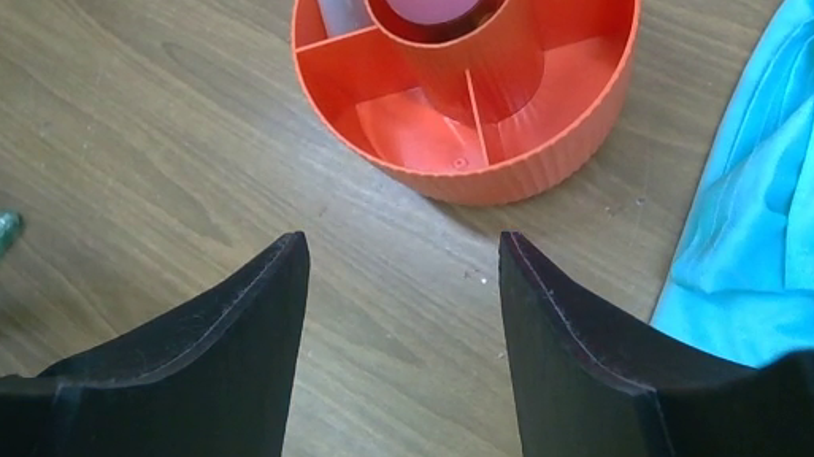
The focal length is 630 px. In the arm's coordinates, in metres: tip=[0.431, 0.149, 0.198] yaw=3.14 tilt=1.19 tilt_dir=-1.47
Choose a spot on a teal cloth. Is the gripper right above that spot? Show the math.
Teal cloth: at (805, 248)
Where the gripper would land: (506, 307)
Gap right in the image ≈ 0.136 m
Gap up in the image ≈ 0.019 m
Image right, in the arm's axes = (cos(yaw), sin(yaw)) = (cos(3.14), sin(3.14)) = (-1.000, 0.002)
Image up, in the arm's axes = (-sin(yaw), cos(yaw)) = (-0.002, -1.000)
Move = gap right × image right + gap up × image up = 0.136 × (-1.000, 0.002) + 0.019 × (-0.002, -1.000) = (-0.136, -0.019) m
Goal = tip + move = (0.431, 0.149) + (-0.136, -0.019) = (0.295, 0.130) m
Length of the move = √((-0.136)² + (-0.019)²) = 0.137 m
Lined up (within 0.02 m)? 0.137 ≥ 0.02, so no
